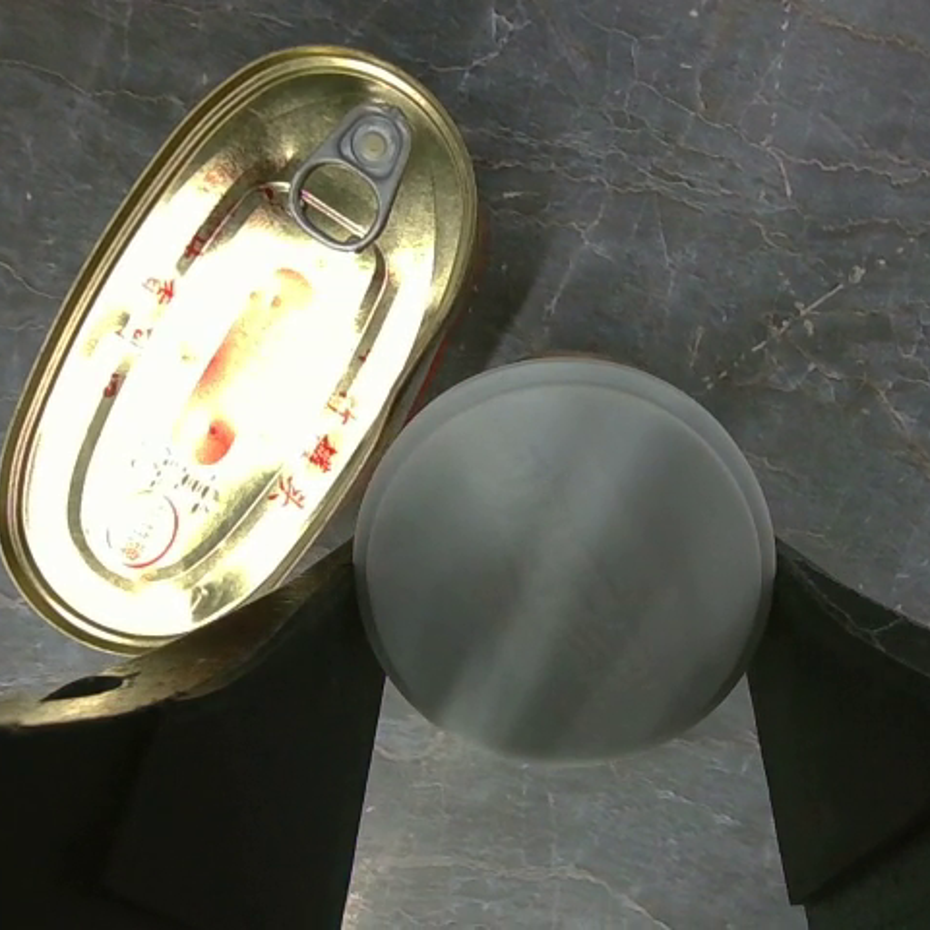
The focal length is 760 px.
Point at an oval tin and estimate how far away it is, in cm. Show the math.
Pixel: (250, 328)
Opposite edges: (55, 624), (415, 84)
Size in the image = sqrt((415 - 55)**2 + (624 - 84)**2) = 649 px
Actual size ~ 14.6 cm
Depth = focal length * actual size / size in the image = 760 * 14.6 / 649 = 17.1 cm
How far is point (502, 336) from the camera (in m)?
0.212
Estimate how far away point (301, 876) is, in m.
0.096
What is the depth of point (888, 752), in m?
0.079
